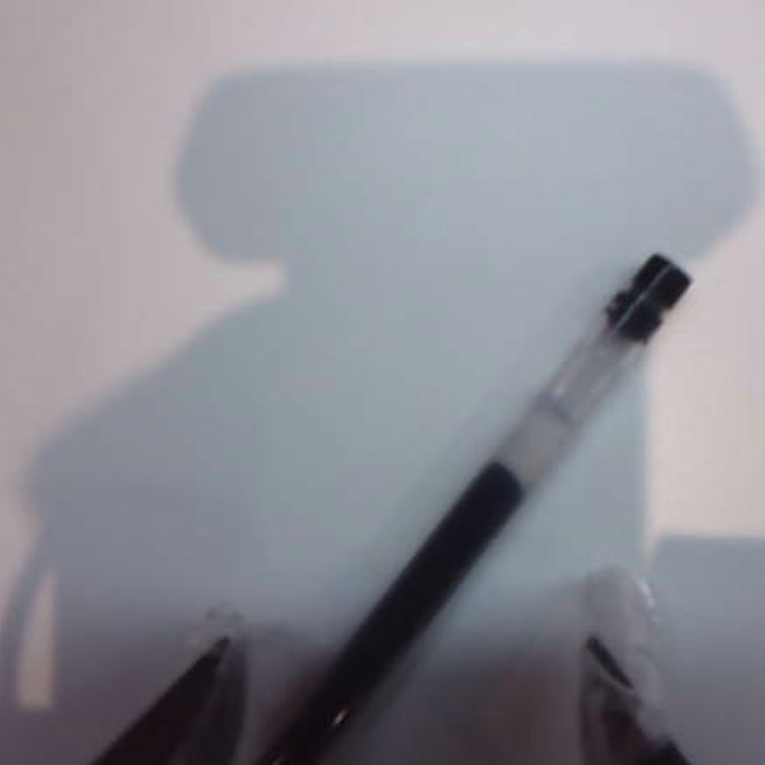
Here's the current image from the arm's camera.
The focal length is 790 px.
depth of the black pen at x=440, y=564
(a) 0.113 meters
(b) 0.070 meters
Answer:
a
